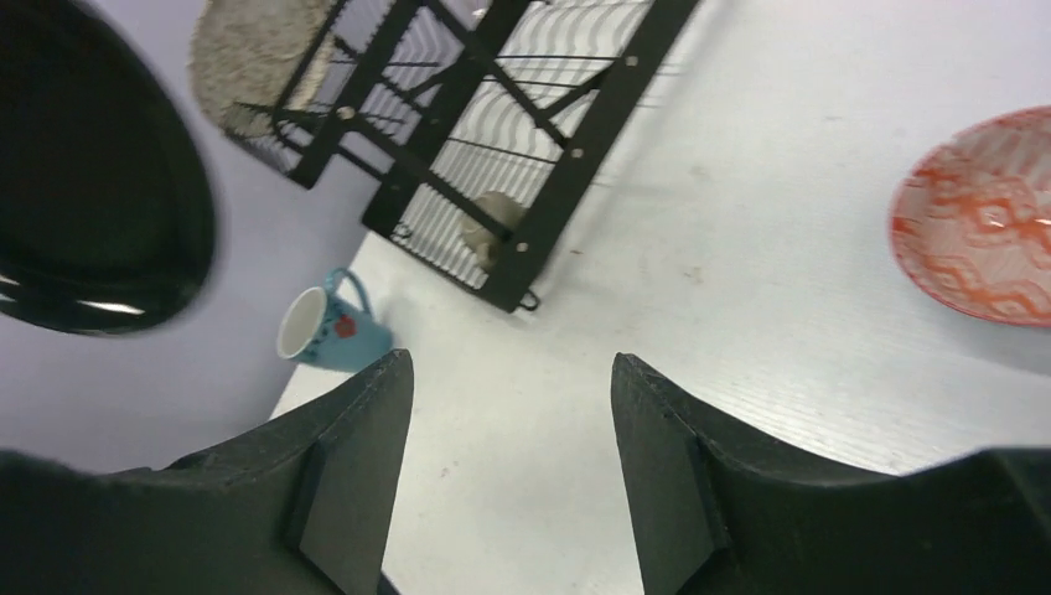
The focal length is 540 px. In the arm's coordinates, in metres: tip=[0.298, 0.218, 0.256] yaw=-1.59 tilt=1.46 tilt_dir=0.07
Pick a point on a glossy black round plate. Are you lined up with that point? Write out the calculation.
Glossy black round plate: at (107, 210)
Spot straight below the gripper: (781, 500)
Error right in the picture ≈ -0.124 m
Error up in the picture ≈ 0.068 m
Picture right, in the arm's axes = (cos(yaw), sin(yaw)) = (cos(-1.59), sin(-1.59)) = (-0.019, -1.000)
Picture up, in the arm's axes = (-sin(yaw), cos(yaw)) = (1.000, -0.019)
Move = error right * picture right + error up * picture up = -0.124 * (-0.019, -1.000) + 0.068 * (1.000, -0.019) = (0.070, 0.123) m
New position = tip + move = (0.298, 0.218) + (0.070, 0.123) = (0.368, 0.341) m
Distance to move = sqrt(0.070^2 + 0.123^2) = 0.142 m
Lined up (within 0.02 m)? 0.142 >= 0.02, so no
